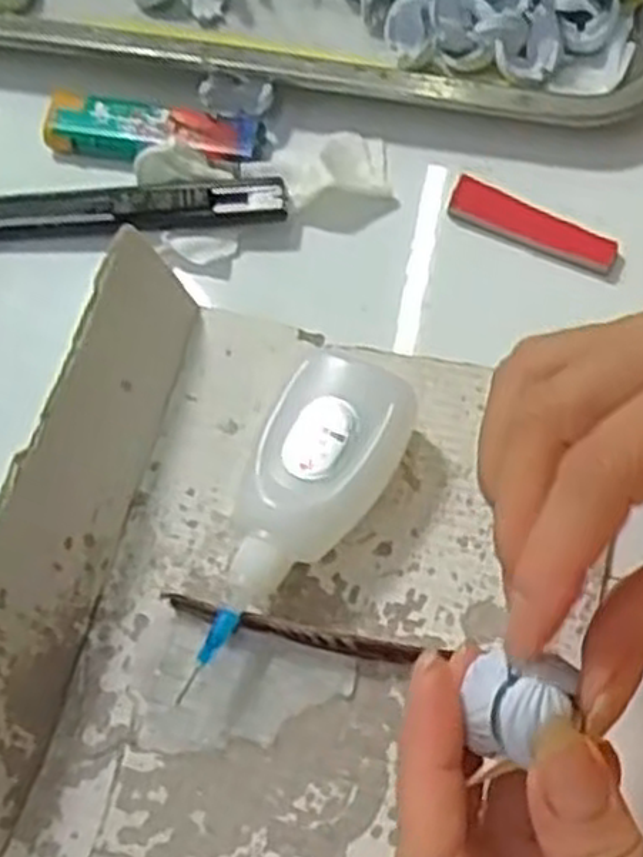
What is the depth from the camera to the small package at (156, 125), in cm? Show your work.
Opposite edges: (43, 121), (263, 147)
Real size parallel to the image plane ≈ 8.3 cm
Size in pixels = √((263 - 43)² + (147 - 121)²) = 222 px
Focal length ≈ 1020 px
Distance from the camera = focal length · real size / size in pixels = 1020 · 8.3 / 222 = 38.1 cm
